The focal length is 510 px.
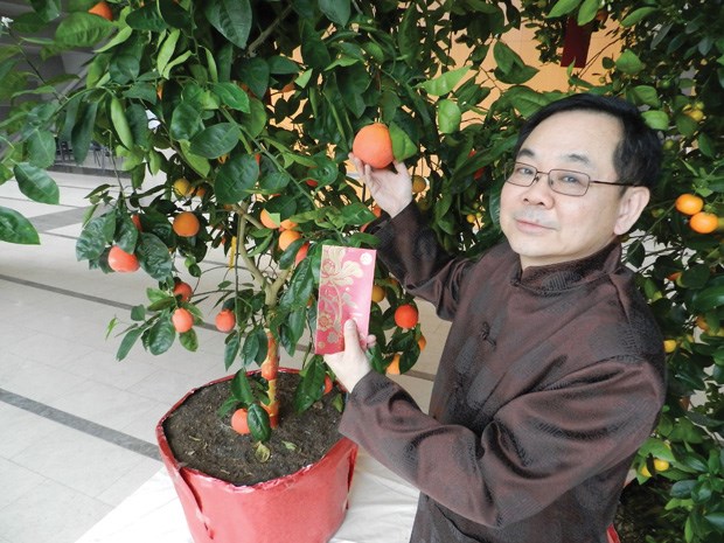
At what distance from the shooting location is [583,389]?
0.61 meters

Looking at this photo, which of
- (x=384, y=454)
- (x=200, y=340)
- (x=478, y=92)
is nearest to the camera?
(x=384, y=454)

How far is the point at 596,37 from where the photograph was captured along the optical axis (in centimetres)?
551

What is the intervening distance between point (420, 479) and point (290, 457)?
76 centimetres

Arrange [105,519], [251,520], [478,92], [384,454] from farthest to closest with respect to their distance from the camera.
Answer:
[105,519] > [251,520] > [478,92] > [384,454]

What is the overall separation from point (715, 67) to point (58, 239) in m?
4.75

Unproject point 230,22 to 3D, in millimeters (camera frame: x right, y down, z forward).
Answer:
(-177, -334, 683)

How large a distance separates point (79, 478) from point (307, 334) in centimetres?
143

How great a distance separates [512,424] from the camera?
640 mm

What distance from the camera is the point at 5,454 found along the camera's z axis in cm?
185

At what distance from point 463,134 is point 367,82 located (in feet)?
0.92

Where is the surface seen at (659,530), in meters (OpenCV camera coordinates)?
(0.76, 0.66, 1.30)

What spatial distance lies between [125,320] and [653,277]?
2.68 m

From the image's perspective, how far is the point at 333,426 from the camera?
4.79 feet

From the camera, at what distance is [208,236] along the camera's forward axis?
119 cm

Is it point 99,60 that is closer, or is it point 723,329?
point 99,60

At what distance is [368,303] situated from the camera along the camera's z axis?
72cm

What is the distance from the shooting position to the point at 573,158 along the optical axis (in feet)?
2.24

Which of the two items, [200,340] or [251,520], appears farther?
[200,340]

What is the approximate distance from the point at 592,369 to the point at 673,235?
69cm

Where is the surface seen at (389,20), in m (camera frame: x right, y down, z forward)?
(0.06, -0.57, 1.15)

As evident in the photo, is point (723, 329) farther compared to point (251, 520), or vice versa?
point (251, 520)

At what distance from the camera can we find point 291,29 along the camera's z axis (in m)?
0.97
